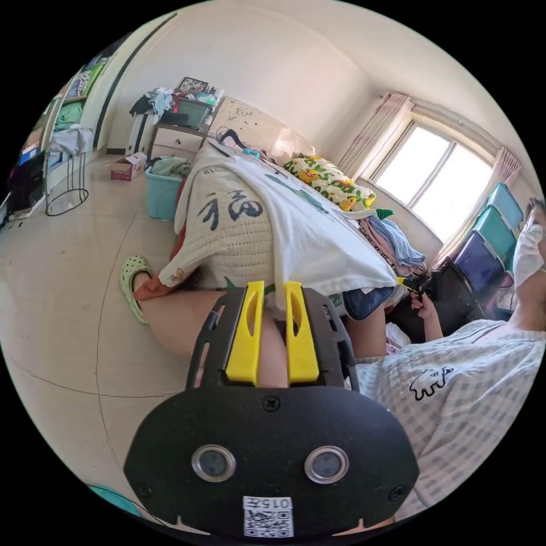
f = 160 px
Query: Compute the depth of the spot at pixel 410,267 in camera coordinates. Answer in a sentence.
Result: The distance between the lens and the spot at pixel 410,267 is 33.6 inches.
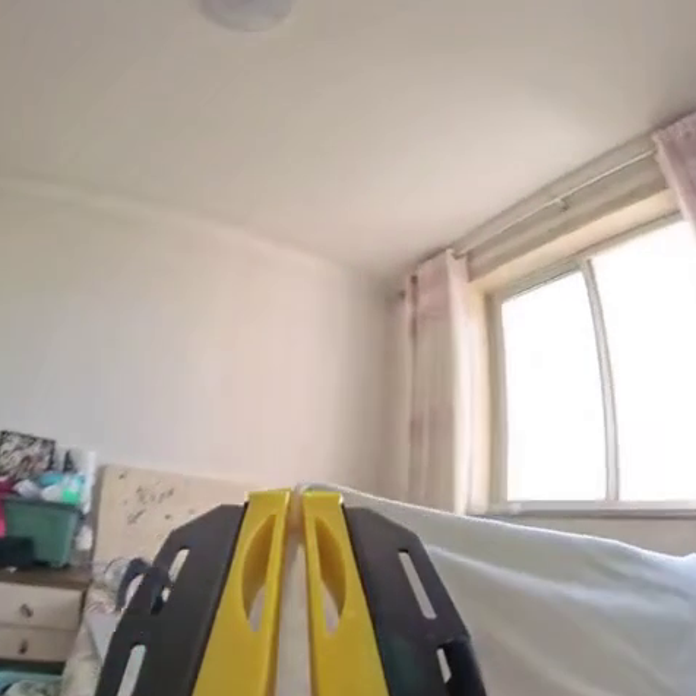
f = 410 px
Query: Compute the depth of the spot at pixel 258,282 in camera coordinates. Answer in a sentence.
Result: The distance between the lens and the spot at pixel 258,282 is 142.7 inches.
